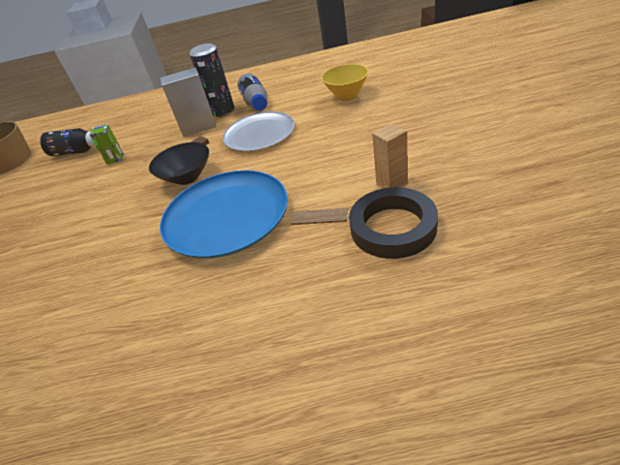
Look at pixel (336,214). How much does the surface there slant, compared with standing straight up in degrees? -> about 90°
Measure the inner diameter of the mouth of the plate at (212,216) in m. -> about 0.19 metres
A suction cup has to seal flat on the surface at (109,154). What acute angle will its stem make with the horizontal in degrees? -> about 0°
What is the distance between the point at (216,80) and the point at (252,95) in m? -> about 0.07 metres
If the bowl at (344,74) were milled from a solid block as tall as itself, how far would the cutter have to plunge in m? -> about 0.04 metres
